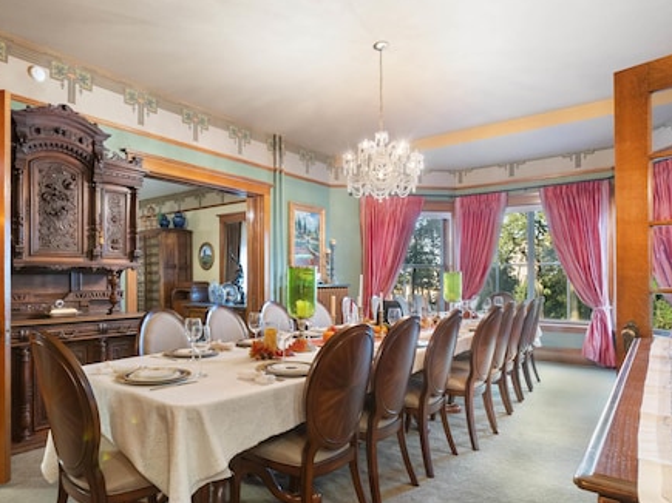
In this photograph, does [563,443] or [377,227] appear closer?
[563,443]

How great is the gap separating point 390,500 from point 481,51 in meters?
3.07

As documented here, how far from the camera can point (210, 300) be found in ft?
20.8

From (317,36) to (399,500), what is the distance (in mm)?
2894

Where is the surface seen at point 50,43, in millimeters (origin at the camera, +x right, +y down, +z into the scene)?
(-2050, -1484, 2985)

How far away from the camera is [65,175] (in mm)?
3066

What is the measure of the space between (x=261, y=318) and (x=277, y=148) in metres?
3.18

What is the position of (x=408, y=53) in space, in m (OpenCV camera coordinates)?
(0.51, -1.45, 3.38)

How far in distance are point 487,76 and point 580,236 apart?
9.48 ft

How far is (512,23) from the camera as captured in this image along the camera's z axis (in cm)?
307

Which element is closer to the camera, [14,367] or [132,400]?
[132,400]

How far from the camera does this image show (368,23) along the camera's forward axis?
117 inches

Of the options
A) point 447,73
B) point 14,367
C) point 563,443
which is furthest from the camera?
point 447,73

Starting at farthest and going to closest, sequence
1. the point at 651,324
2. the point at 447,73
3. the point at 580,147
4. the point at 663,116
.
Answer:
1. the point at 580,147
2. the point at 663,116
3. the point at 447,73
4. the point at 651,324

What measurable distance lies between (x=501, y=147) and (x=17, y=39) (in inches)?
194

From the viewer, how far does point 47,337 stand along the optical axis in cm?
132

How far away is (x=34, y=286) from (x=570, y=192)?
5.93 meters

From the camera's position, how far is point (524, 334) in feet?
14.0

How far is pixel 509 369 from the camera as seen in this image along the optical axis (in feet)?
13.8

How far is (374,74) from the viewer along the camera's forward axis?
3.72 metres

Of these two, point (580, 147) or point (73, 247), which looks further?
point (580, 147)

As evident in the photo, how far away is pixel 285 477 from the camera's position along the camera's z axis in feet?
7.96

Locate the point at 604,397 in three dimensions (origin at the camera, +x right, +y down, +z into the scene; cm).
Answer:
(243, 135, 428)
